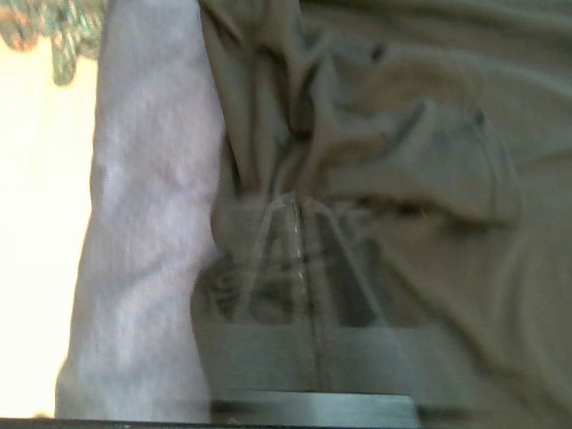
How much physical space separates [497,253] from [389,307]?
0.08 m

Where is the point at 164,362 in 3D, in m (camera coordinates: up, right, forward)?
(-0.080, -0.066, 0.205)

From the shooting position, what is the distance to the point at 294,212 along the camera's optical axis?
210 millimetres

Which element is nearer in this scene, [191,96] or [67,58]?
[191,96]

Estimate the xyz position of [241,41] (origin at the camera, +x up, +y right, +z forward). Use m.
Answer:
(0.105, -0.027, 0.234)

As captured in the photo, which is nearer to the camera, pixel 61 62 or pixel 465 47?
pixel 465 47

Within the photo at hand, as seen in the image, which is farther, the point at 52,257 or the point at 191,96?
the point at 52,257

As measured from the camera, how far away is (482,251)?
0.804 feet

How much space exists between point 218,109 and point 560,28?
0.26m

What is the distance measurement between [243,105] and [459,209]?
14.2 cm

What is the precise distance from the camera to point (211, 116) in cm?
23.9

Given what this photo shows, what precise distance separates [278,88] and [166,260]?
0.400 ft

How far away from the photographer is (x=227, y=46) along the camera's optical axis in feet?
0.78

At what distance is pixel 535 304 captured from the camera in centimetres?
24.4

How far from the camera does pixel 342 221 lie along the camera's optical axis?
227 millimetres

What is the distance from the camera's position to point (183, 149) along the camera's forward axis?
237 mm

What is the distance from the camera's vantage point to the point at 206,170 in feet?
0.77

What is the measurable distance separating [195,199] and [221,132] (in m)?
0.04

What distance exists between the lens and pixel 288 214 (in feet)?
0.68

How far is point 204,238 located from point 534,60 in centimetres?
27.0

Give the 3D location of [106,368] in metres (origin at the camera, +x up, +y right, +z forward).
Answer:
(-0.085, -0.099, 0.206)
